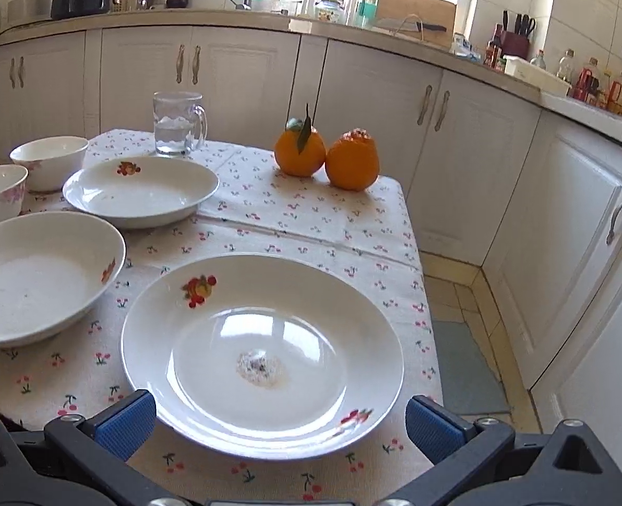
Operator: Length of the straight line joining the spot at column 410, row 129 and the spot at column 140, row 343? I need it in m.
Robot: 1.209 m
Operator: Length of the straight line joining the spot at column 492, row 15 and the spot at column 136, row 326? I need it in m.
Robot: 1.847 m
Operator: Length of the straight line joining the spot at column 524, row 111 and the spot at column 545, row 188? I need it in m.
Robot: 0.288 m
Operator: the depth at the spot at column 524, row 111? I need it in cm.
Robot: 112.8 cm
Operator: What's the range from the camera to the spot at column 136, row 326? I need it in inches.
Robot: 9.0 in
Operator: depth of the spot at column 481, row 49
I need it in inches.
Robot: 56.4 in
